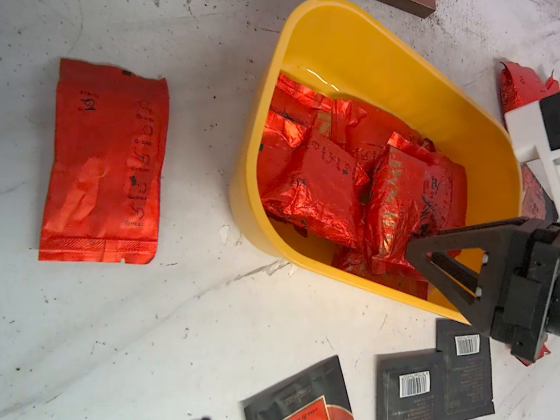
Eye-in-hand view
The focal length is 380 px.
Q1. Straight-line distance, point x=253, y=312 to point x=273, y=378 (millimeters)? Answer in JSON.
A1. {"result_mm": 45}

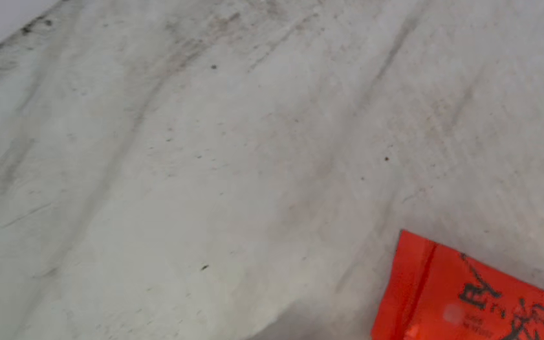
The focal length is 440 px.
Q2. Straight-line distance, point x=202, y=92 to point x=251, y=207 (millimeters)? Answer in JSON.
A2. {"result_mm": 56}

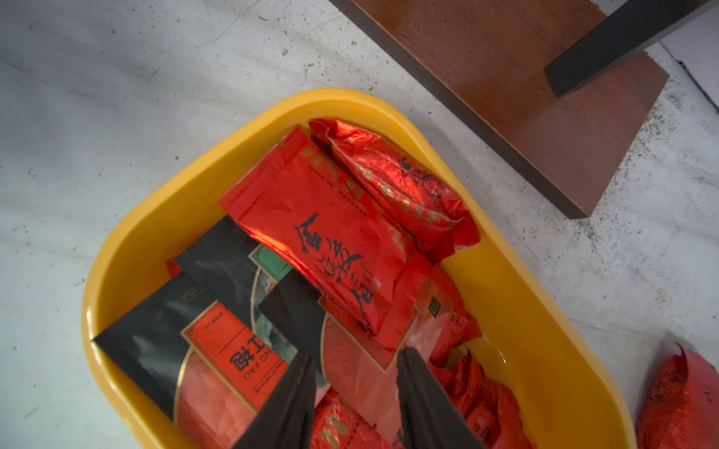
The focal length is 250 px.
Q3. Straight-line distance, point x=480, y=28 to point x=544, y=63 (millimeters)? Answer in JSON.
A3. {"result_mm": 58}

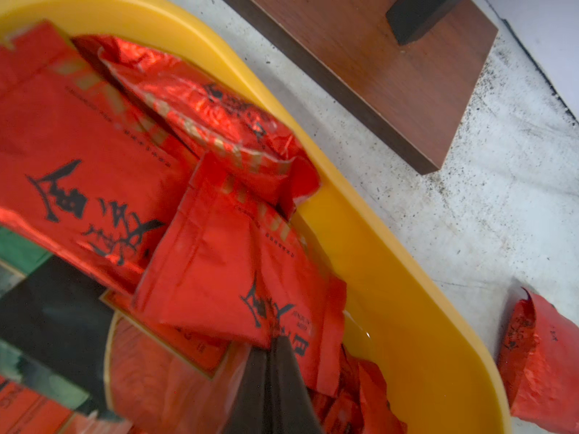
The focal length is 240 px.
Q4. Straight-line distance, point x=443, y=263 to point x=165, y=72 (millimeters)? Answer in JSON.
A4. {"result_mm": 215}

